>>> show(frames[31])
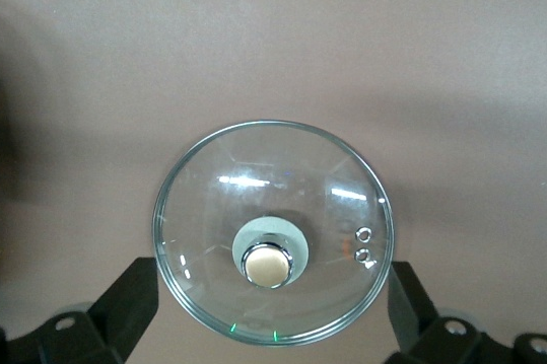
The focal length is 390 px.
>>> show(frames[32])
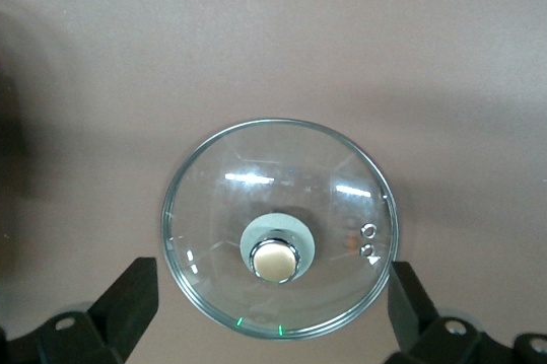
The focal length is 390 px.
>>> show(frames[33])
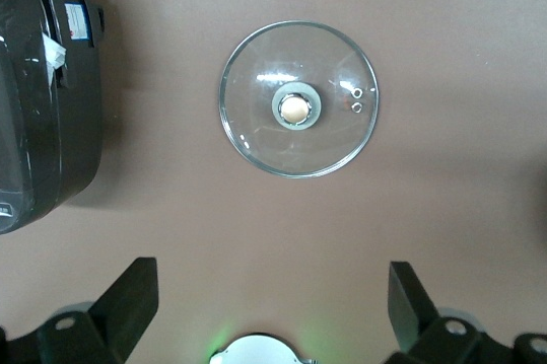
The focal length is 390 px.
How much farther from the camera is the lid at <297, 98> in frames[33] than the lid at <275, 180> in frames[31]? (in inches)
5.9 inches

